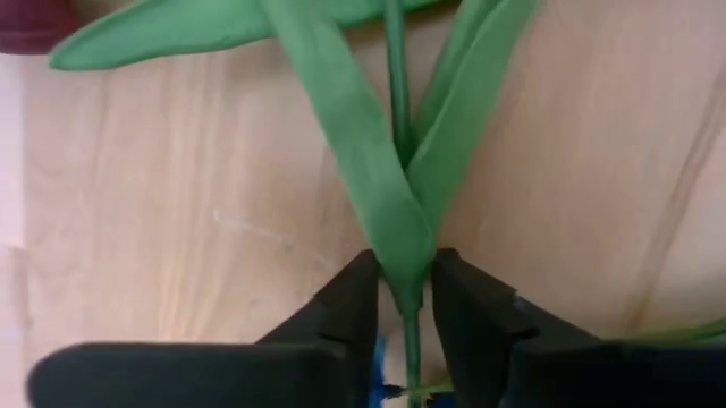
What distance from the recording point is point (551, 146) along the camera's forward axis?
98 millimetres

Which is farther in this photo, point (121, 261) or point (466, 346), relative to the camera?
point (121, 261)

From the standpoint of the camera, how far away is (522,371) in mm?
54

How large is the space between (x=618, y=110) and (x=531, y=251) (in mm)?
43

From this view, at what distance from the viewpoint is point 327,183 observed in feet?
0.349

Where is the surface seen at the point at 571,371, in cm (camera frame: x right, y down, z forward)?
(2.4, 1.9, 4.3)

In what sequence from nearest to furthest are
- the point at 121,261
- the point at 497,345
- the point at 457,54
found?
1. the point at 497,345
2. the point at 457,54
3. the point at 121,261

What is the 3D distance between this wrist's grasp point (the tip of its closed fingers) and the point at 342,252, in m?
0.018

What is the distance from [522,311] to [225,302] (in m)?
0.090

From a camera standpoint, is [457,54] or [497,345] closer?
[497,345]

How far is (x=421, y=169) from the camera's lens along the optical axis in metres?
0.091

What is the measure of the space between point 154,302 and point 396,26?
11.2 centimetres

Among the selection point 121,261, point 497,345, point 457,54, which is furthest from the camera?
point 121,261

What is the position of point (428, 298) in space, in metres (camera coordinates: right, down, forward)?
(0.018, 0.026, 0.105)

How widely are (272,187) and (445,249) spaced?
5.3 centimetres

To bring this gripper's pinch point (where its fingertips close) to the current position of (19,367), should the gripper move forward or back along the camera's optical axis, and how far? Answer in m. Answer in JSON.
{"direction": "forward", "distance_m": 0.022}

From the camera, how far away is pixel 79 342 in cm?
12.7

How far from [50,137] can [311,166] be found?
82 millimetres

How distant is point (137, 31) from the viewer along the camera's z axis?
7.8cm

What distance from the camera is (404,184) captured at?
0.088 meters

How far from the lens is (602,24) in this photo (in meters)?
0.091

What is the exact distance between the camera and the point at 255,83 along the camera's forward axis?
0.103m

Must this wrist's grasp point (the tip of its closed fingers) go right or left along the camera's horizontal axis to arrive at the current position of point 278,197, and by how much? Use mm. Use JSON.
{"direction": "left", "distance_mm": 36}

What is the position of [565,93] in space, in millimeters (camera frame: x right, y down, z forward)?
(52, -30, 95)

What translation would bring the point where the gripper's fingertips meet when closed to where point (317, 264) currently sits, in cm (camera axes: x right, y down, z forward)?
(-2.5, -0.2, 0.2)

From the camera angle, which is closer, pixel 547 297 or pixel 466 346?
pixel 466 346

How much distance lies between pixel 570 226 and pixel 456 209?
0.032 m
